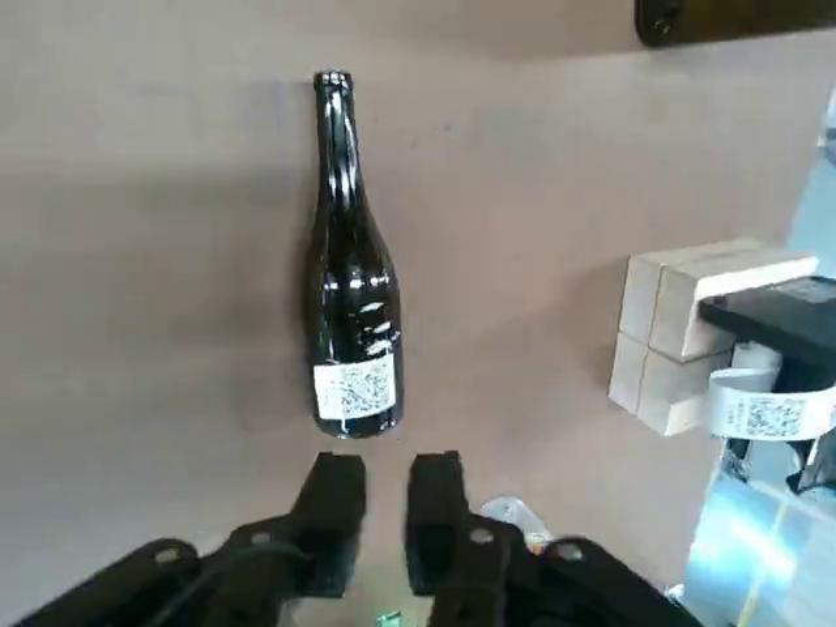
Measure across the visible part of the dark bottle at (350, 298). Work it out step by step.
Real size ≈ 29.2 cm
Edge pixels: (341, 71), (357, 438)
Size in pixels = √((357 - 341)² + (438 - 71)²) = 367 px
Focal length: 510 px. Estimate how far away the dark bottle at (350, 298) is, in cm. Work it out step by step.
Distance from the camera = focal length · real size / size in pixels = 510 · 29.2 / 367 = 40.6 cm
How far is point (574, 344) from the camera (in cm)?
61.9
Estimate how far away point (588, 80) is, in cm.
49.6
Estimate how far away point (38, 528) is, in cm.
44.2
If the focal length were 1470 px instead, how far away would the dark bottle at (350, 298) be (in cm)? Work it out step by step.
Distance from the camera = focal length · real size / size in pixels = 1470 · 29.2 / 367 = 117.0 cm
